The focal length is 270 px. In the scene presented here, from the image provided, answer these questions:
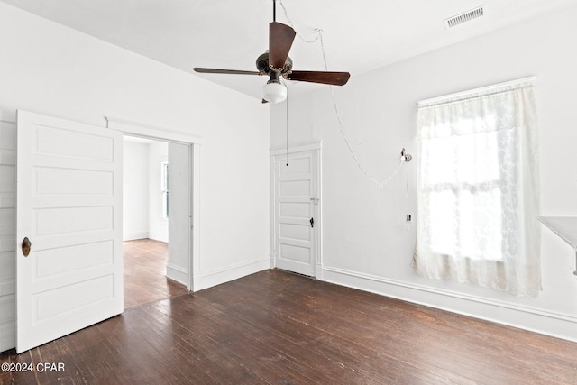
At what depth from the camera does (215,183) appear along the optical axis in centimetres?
420

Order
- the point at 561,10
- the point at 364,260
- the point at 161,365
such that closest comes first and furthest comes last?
the point at 161,365, the point at 561,10, the point at 364,260

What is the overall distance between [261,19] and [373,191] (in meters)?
2.49

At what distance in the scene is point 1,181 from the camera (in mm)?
2400

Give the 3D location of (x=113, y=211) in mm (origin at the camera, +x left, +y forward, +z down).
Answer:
(1954, 3018, 211)

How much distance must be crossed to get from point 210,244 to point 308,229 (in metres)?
1.59

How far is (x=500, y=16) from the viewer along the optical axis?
268 cm

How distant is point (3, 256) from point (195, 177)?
6.79ft

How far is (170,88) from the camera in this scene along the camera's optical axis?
143 inches

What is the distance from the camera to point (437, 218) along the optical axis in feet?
10.5

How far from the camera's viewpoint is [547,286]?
2617 millimetres

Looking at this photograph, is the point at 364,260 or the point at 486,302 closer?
the point at 486,302

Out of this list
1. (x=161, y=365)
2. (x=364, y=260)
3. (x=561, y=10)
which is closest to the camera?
(x=161, y=365)

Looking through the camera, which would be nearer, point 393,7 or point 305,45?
point 393,7

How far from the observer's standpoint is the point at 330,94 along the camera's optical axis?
168 inches

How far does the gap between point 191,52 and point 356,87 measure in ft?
7.48

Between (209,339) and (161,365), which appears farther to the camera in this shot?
(209,339)

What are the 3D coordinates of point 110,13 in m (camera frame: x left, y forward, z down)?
(1.69, 2.56, -1.70)

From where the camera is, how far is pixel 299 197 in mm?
4645

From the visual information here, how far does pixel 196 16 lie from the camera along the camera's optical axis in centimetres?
264

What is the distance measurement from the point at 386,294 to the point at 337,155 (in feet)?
6.84

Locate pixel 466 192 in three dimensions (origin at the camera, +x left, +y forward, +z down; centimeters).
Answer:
(-198, 301, 0)

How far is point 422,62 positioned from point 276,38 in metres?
2.49
